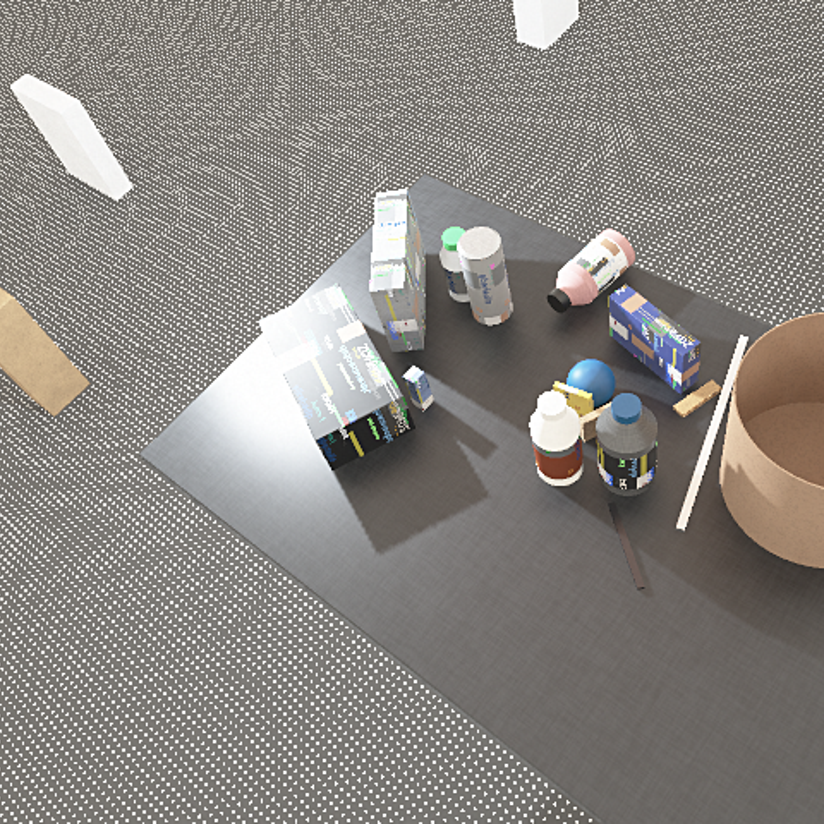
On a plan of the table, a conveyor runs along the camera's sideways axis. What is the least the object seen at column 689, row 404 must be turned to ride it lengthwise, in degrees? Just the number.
32
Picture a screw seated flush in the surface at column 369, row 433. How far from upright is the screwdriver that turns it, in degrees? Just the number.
90
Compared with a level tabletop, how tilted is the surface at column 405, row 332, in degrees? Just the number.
90
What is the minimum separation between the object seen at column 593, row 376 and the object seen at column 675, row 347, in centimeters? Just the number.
4.9
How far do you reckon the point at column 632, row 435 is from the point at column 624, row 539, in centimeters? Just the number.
12.7
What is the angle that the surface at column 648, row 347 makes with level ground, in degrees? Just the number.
90
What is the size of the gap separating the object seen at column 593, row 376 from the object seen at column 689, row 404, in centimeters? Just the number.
7.1
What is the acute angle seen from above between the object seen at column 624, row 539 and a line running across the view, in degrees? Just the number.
80
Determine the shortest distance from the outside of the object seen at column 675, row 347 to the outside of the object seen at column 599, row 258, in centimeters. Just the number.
4.5
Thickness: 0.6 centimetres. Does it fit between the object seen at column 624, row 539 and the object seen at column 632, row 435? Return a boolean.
true
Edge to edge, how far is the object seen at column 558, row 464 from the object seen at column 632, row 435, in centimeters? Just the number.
1.7
